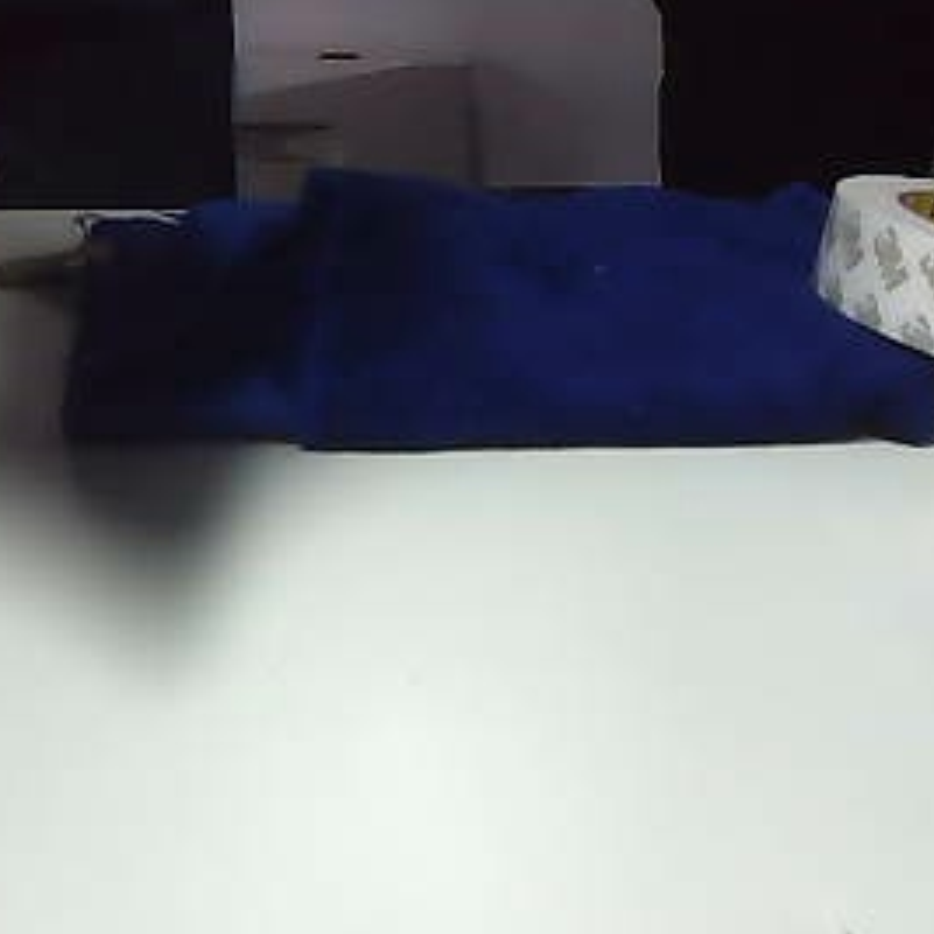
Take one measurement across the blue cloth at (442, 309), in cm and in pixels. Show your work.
True size ≈ 19.5 cm
Endpoints: (82, 309), (830, 309)
Size in the image = 830 − 82 = 748 px
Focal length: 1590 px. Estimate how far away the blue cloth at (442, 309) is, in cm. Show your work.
Distance = focal length × true size / size in the image = 1590 × 19.5 / 748 = 41.5 cm
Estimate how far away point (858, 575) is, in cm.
30.3
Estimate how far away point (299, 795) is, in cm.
23.3
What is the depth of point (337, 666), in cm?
26.3
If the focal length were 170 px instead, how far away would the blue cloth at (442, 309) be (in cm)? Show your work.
Distance = focal length × true size / size in the image = 170 × 19.5 / 748 = 4.4 cm
